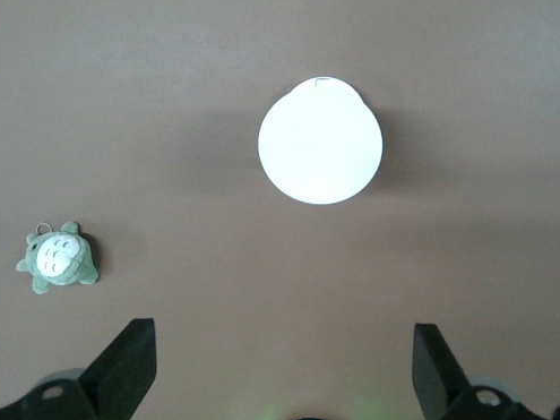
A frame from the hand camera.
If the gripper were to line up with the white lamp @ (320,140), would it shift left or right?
right
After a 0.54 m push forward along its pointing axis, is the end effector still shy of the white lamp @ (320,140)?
nope
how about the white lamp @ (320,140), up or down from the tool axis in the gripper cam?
up
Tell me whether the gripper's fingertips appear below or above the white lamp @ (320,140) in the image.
below
